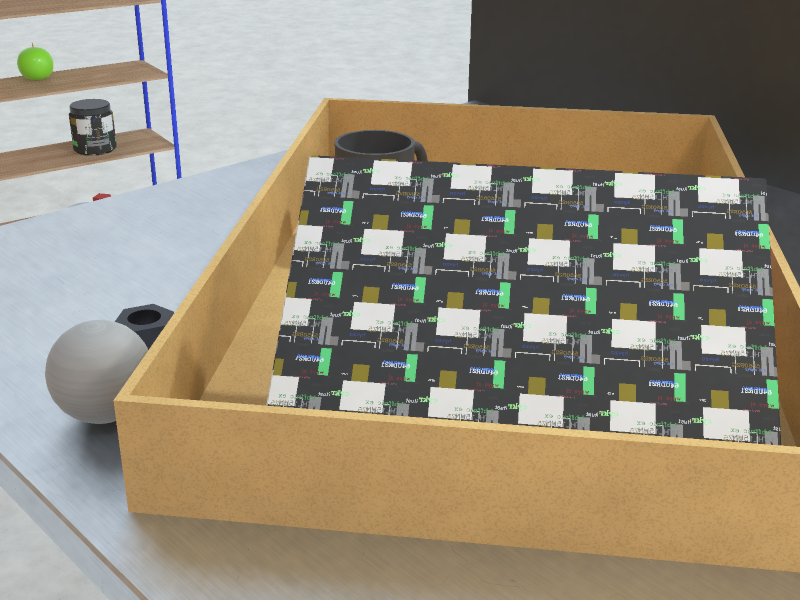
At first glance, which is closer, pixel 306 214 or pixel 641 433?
pixel 641 433

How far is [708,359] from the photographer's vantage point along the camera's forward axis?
596 millimetres

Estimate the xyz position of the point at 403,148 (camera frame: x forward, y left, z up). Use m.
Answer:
(0.934, -0.003, 0.136)

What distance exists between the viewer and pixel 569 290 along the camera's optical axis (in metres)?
0.622

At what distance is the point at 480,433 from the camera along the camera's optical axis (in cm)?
54.3

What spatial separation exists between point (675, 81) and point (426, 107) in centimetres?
28.0

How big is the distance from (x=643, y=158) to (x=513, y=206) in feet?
1.540

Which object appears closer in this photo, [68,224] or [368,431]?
[368,431]

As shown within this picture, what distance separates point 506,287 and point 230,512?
0.680 feet

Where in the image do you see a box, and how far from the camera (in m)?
(532, 298), 0.621 m

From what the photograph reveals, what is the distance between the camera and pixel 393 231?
2.126ft

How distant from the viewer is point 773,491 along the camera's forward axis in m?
0.536

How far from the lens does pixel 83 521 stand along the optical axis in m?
0.589

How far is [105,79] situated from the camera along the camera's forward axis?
213.6 cm

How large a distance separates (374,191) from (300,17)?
450.1 cm

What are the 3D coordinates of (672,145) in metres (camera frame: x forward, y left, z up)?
(1.065, -0.278, 0.158)

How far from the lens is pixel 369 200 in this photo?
659mm

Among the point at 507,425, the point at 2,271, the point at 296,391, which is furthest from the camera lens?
the point at 2,271
